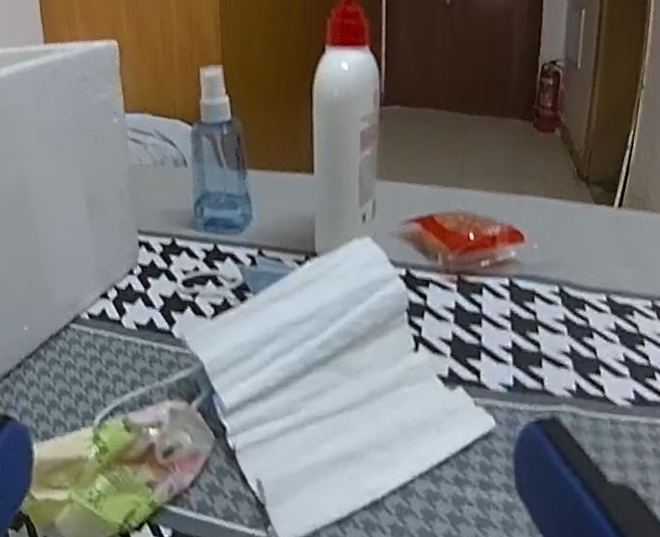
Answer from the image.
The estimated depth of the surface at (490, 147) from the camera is 3.09 metres.
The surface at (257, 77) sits 1.67 metres from the camera.
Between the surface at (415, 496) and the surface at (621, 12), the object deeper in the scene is the surface at (621, 12).
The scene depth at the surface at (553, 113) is 3.40 metres.
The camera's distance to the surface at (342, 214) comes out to 0.39 metres.
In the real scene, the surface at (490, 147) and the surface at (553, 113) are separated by 0.68 metres, point to point.
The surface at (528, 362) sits 0.31 metres from the camera.
